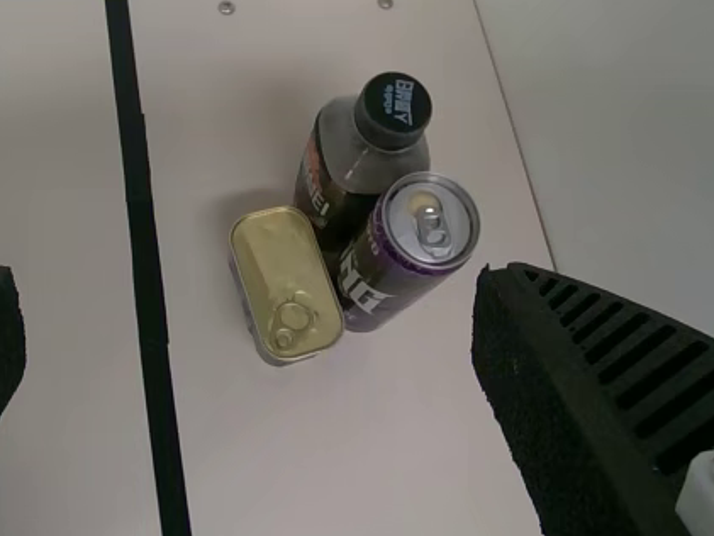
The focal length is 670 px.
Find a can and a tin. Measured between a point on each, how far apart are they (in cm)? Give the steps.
Can: at (411, 250), depth ≈ 34.5 cm
Tin: at (285, 280), depth ≈ 43.5 cm
Offset across the image ≈ 6.9 cm
Depth offset = 43.5 - 34.5 = 9.0 cm
Distance = √(offset across the image² + depth offset²) = √(6.9² + 9.0²) = 11.3 cm
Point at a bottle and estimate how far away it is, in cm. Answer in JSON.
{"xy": [331, 177], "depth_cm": 39.0}
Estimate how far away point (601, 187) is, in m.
0.471
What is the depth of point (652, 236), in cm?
43.0
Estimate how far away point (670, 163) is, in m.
0.407
